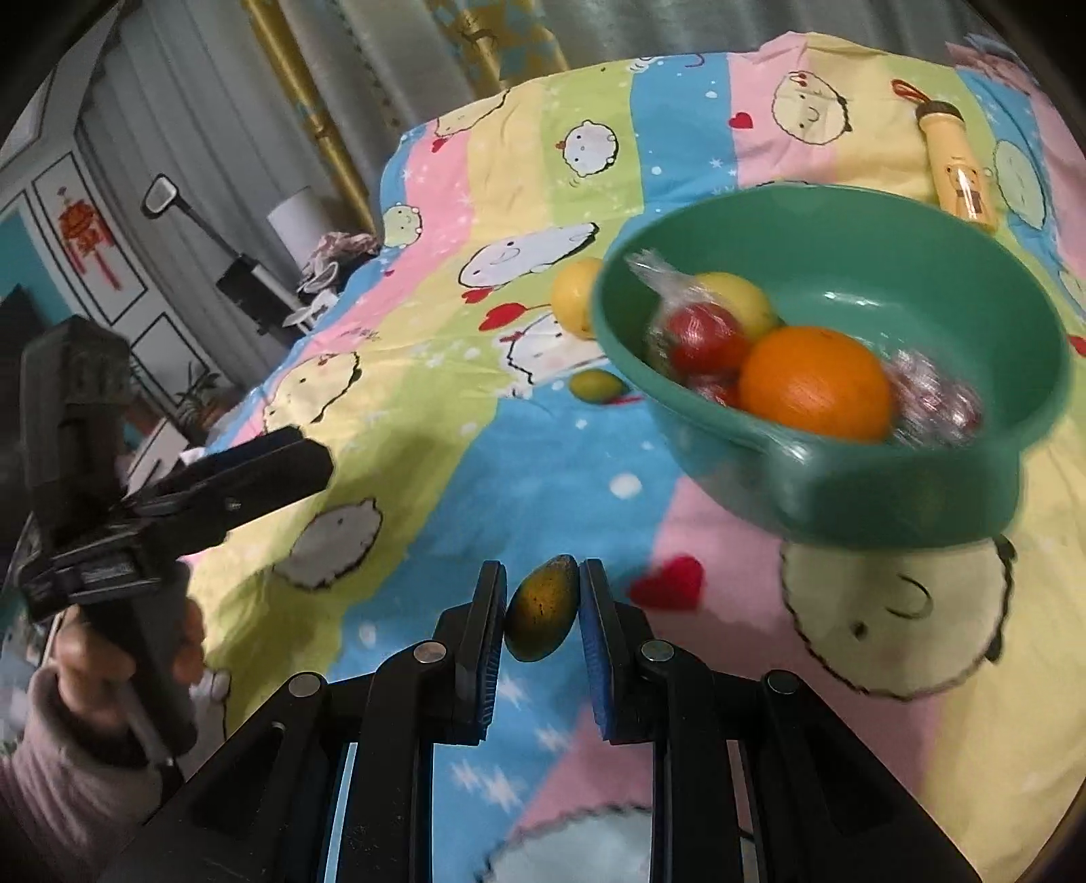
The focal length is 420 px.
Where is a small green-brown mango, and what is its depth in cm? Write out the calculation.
Position in the image: (541, 608)
Edge pixels: (514, 593), (573, 622)
Size in the image = sqrt((573 - 514)^2 + (622 - 593)^2) = 66 px
Actual size ≈ 1.8 cm
Distance = focal length * actual size / size in the image = 420 * 1.8 / 66 = 11.5 cm
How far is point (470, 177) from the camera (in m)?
0.50
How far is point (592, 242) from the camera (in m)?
0.38
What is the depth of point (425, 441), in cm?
26.1
